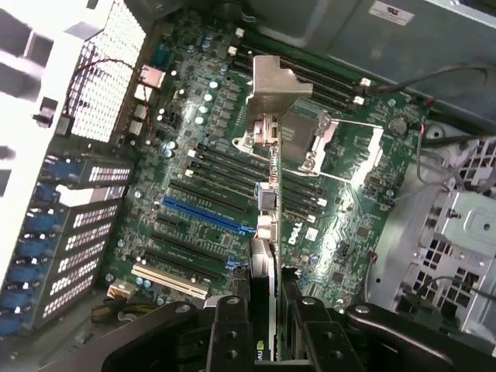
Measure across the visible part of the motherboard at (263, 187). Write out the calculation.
Actual size ≈ 30.2 cm
Edges: (123, 138), (382, 229)
Apparent size = √((382 − 123)² + (229 − 138)²) = 275 px
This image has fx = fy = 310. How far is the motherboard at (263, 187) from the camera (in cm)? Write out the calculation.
Distance = focal length × actual size / apparent size = 310 × 30.2 / 275 = 34.0 cm
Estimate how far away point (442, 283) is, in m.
0.315
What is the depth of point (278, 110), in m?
0.139
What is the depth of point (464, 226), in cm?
26.5
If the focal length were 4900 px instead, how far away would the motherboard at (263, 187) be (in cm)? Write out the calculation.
Distance = focal length × actual size / apparent size = 4900 × 30.2 / 275 = 538.1 cm
